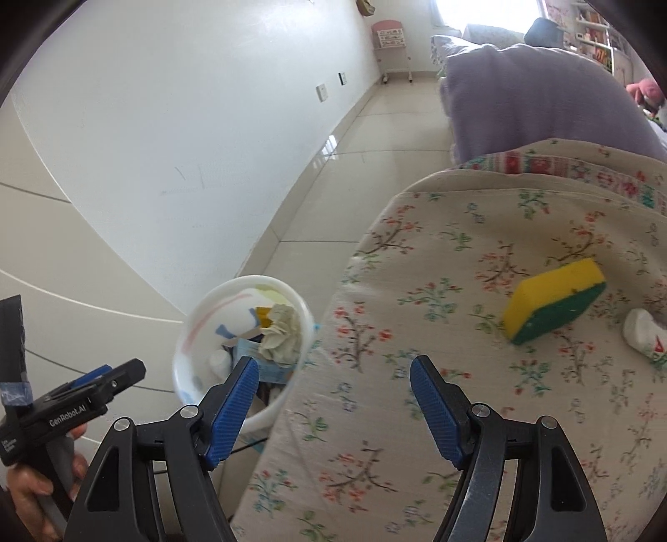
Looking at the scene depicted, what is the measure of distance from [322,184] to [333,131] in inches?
16.15

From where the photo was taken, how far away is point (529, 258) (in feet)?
0.635

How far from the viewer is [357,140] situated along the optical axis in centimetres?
115.3

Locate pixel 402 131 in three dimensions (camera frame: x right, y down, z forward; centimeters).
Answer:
(35.1, -85.0, 112.3)

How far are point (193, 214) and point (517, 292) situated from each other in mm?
603

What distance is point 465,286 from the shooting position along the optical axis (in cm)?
21.2

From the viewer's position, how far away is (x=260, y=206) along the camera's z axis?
72.5cm

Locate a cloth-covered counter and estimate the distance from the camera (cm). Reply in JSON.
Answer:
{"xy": [375, 416], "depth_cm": 17.6}

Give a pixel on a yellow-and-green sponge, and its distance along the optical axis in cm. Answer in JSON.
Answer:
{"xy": [555, 300], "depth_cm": 12.5}

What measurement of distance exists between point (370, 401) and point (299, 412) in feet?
0.189

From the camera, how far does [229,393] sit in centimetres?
8.2

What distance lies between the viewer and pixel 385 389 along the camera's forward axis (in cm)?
18.5

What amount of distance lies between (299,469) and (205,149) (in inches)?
25.56

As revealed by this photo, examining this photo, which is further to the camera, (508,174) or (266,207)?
(266,207)

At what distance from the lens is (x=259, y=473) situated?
0.167 meters

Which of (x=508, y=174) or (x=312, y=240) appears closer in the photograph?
(x=508, y=174)

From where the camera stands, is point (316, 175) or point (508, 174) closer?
point (508, 174)

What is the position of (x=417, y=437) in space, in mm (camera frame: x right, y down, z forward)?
(60, 105, 159)

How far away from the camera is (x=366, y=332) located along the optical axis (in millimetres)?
214
